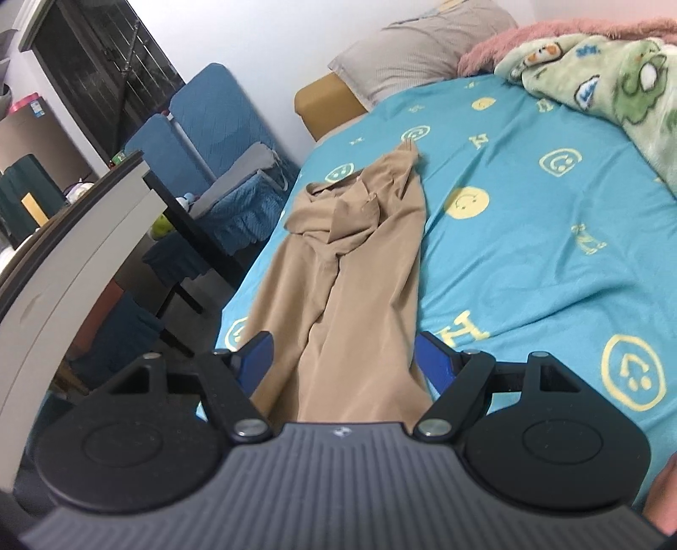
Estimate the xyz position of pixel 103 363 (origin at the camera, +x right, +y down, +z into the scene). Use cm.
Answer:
(-88.3, 37.2, 86.3)

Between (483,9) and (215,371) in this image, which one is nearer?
(215,371)

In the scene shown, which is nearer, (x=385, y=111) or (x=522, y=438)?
(x=522, y=438)

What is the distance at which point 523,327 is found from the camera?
23.6 centimetres

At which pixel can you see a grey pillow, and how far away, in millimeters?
(423, 47), 832 millimeters

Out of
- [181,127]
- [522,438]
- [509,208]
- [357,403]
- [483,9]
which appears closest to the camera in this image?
[522,438]

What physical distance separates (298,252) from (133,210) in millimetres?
522

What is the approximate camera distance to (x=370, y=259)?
1.301 feet

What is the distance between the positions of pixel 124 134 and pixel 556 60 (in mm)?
2005

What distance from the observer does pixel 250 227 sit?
1145 millimetres

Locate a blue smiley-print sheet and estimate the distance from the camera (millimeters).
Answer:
(529, 229), 323 millimeters

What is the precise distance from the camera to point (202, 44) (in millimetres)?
1037

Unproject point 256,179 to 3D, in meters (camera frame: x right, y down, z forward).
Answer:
(-0.305, -0.290, 1.039)

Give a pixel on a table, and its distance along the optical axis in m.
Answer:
[85, 220], 0.533 m

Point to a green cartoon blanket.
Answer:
(601, 72)

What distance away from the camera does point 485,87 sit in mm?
699

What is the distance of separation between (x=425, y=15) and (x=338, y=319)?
109.3 centimetres

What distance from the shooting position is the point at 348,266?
41.2cm

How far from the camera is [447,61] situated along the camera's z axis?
2.738 ft

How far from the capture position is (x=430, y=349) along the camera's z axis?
11.6cm

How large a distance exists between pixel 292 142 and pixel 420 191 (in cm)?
104.8
